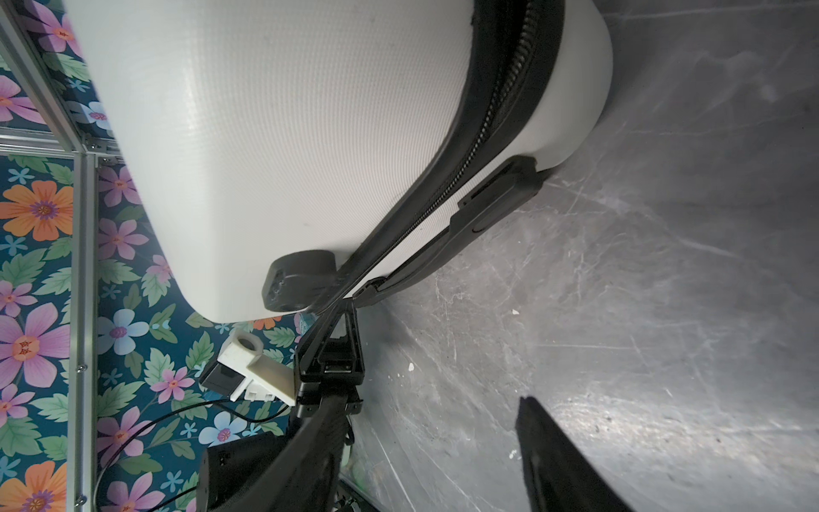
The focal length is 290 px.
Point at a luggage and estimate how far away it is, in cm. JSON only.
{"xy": [334, 135], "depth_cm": 9.2}
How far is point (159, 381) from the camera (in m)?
0.640
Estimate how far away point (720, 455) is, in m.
0.142
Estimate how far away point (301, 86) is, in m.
0.078
